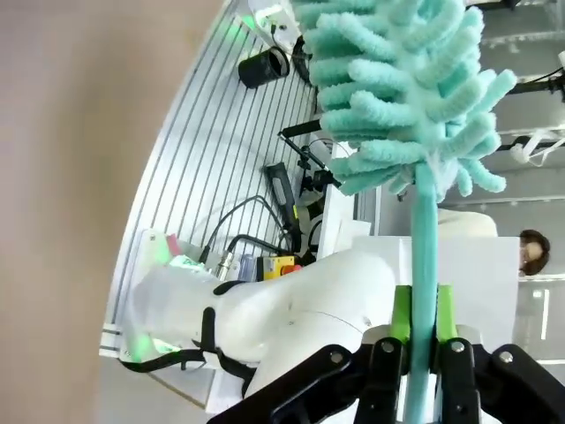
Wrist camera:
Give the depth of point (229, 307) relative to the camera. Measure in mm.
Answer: 374 millimeters
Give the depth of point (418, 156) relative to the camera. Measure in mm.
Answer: 118 millimeters
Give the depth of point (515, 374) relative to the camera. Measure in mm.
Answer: 78 millimeters
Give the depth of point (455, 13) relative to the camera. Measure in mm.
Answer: 99 millimeters
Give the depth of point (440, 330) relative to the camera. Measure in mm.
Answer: 109 millimeters
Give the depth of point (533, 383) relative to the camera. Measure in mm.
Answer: 72 millimeters
